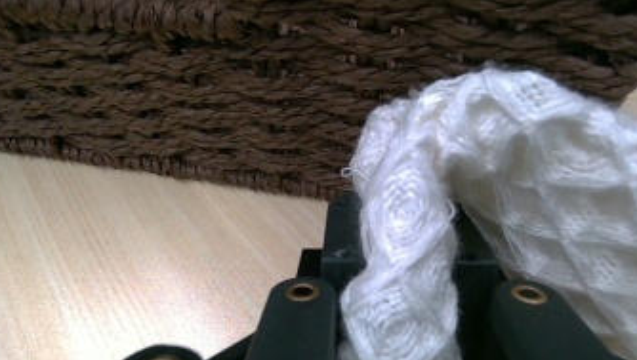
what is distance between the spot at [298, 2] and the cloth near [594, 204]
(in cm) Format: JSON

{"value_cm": 7}

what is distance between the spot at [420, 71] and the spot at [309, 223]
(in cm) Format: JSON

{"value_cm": 7}

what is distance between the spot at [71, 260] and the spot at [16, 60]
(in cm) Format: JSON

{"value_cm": 7}

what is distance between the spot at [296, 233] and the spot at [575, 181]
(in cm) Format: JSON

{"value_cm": 9}

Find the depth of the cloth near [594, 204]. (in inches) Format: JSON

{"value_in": 3}

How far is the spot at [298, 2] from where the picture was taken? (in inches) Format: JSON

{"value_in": 4}

